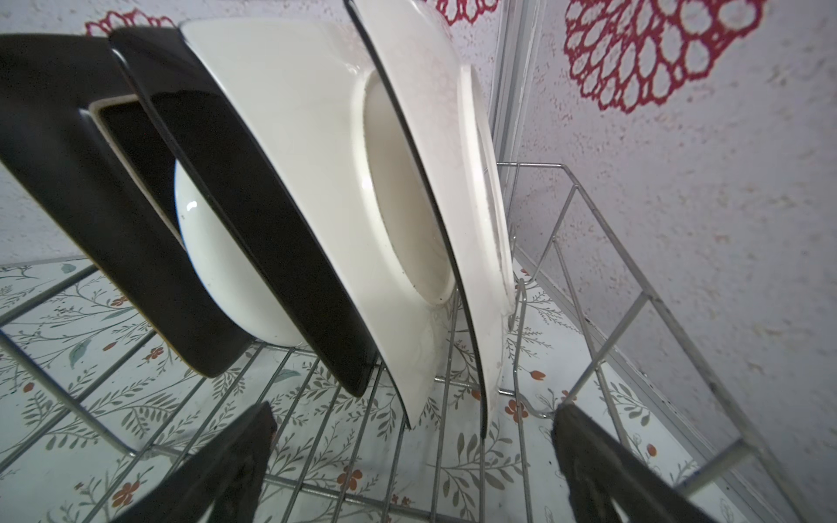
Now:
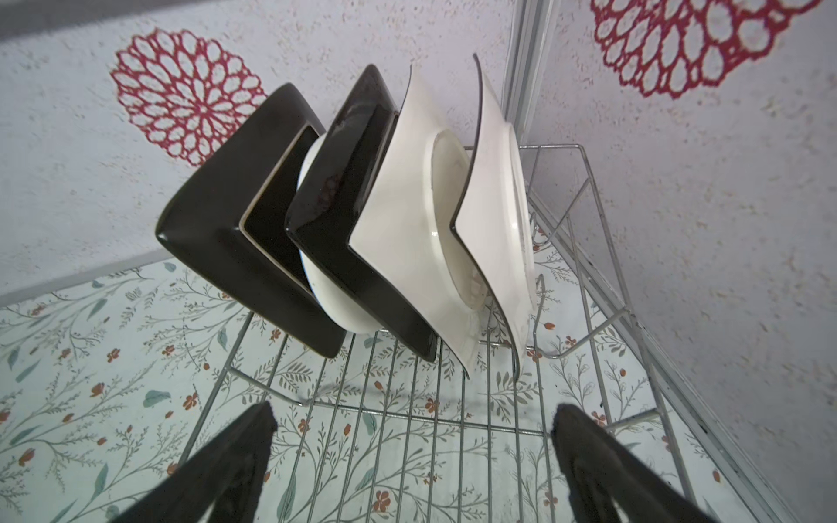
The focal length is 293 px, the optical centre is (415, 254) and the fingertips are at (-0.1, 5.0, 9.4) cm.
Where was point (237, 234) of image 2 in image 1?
[85, 120]
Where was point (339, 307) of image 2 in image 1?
[229, 278]
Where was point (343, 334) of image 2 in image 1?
[238, 343]
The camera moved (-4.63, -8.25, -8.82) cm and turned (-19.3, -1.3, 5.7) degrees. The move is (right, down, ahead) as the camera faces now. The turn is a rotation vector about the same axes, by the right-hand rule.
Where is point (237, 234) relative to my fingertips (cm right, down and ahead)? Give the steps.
In image 1: (85, 120)
Lens distortion: small
Corrected for the turn = (85, 120) rotated by (19.3, 1.3, -5.7) degrees = (8, 25)
Shift in x = 8 − 237 = -229 px
Pixels from centre = 8 − 415 = -407 px
Depth = (focal length × move right − pixels from centre × move ahead) / shift = (293 × (-4.63) − (-407) × (-8.82)) / (-229) = (-1356.59 − 3589.74) / (-229) = -4946.33 / (-229) = 21.6 cm
Right of the camera = (x − centre x) × depth / focal length = (237 − 415) × 21.6 / 293 = -13.1 cm
Down from the camera = (y − centre y) × depth / focal length = (234 − 254) × 21.6 / 293 = -1.5 cm
From the fingertips = (right, down, depth) − fingertips = (-13.1, -1.5, 21.6) − (-0.1, 5.0, 9.4) = (-13.0, -6.5, 12.2) cm
Between the fingers? no
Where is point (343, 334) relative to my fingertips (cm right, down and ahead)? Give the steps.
In image 1: (238, 343)
Lens distortion: small
Corrected for the turn = (238, 343) rotated by (19.3, 1.3, -5.7) degrees = (260, 257)
Shift in x = 260 − 343 = -83 px
Pixels from centre = 260 − 415 = -155 px
Depth = (focal length × move right − pixels from centre × move ahead) / shift = (293 × (-4.63) − (-155) × (-8.82)) / (-83) = (-1356.59 − 1367.1) / (-83) = -2723.69 / (-83) = 32.8 cm
Right of the camera ≈ -8.1 cm
Down from the camera ≈ 8.4 cm
From the fingertips = (right, down, depth) − fingertips = (-8.1, 8.4, 32.8) − (-0.1, 5.0, 9.4) = (-8.0, 3.4, 23.4) cm
Between the fingers? no
